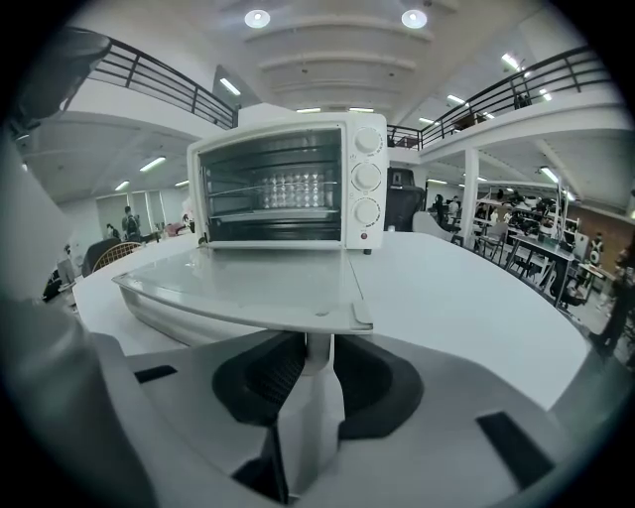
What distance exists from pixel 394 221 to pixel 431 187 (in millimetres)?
4460

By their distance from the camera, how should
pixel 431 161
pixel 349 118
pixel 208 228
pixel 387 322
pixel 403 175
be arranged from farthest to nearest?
pixel 431 161, pixel 403 175, pixel 208 228, pixel 349 118, pixel 387 322

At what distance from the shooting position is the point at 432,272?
0.804 ft

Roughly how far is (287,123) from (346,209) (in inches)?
7.60

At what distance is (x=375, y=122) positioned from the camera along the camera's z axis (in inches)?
7.89

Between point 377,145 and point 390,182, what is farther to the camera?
point 390,182

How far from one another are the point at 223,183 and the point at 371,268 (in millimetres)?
424

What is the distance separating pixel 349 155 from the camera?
0.23 meters

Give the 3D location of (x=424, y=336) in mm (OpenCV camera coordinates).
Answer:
(110, 86, 123)

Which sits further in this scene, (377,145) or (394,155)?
(394,155)

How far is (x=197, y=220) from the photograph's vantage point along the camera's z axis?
0.974ft

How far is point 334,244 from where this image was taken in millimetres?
290

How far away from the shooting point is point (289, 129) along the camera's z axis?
221mm

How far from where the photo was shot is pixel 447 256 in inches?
12.08

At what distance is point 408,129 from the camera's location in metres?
3.56

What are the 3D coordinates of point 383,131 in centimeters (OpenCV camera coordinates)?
(11.4, -21.2, 20.5)

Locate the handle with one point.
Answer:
[189,322]

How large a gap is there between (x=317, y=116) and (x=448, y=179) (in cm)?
586.2
